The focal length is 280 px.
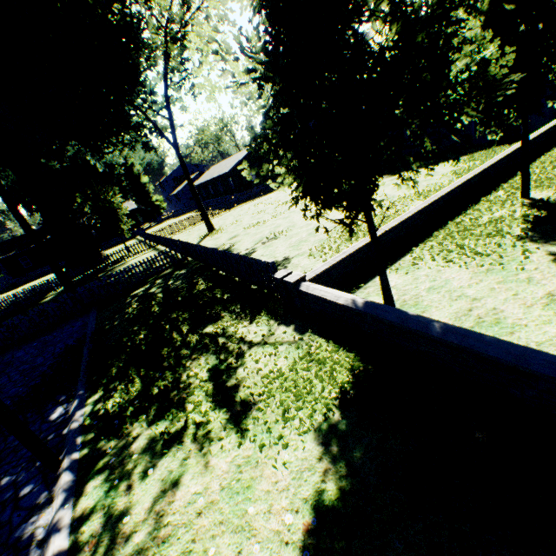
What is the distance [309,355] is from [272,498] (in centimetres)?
258

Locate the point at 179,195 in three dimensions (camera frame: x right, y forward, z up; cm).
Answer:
(-2196, 6191, 1848)

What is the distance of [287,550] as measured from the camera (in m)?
3.09

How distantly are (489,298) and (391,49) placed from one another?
4.79 m

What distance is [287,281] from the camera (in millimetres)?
7242

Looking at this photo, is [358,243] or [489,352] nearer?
[489,352]

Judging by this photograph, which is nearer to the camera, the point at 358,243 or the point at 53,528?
the point at 53,528

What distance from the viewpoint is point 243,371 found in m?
6.07

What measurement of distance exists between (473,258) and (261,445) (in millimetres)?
6484

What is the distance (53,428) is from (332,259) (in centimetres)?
809

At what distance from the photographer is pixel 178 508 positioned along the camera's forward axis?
12.8 ft

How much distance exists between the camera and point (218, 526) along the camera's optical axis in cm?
355

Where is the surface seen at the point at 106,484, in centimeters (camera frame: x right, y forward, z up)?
(-290, 469, -348)

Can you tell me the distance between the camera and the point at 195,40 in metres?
4.41

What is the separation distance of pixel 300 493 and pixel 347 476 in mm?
640

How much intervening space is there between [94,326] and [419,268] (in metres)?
13.2

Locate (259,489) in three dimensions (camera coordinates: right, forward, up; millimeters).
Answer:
(-254, 3775, -2873)

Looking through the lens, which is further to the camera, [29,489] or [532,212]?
[532,212]

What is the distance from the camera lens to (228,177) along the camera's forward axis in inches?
1689

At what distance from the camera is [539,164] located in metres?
11.2

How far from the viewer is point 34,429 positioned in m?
6.84

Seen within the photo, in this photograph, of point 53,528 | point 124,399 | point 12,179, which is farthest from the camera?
point 12,179

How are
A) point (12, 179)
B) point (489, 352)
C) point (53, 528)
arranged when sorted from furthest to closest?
1. point (12, 179)
2. point (53, 528)
3. point (489, 352)
